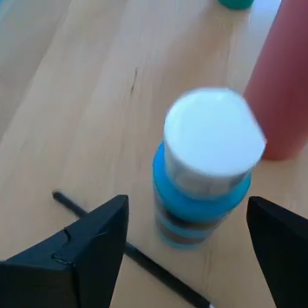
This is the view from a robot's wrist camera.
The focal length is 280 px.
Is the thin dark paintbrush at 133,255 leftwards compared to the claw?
Yes
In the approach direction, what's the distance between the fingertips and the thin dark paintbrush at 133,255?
2.8 cm.
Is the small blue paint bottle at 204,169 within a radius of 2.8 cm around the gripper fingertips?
No
